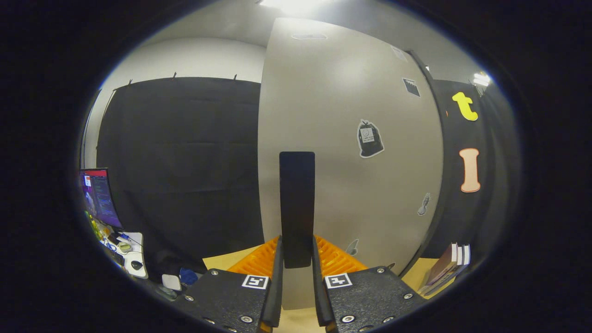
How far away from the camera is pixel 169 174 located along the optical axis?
22.93 inches

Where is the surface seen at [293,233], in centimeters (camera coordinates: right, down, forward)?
(-0.6, 6.6, 13.2)

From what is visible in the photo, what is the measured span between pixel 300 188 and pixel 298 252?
77mm

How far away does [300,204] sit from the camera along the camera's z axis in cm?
13.0

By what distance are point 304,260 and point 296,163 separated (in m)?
0.116

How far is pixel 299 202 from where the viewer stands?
130 mm

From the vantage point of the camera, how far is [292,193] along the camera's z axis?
0.423 ft

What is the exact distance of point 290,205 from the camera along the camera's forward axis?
13.0 cm

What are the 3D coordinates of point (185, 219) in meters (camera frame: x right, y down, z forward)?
(-0.641, 0.301, 0.632)

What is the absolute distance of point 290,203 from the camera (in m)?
0.129

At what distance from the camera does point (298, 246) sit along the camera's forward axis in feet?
0.437

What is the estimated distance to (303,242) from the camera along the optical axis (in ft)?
0.437
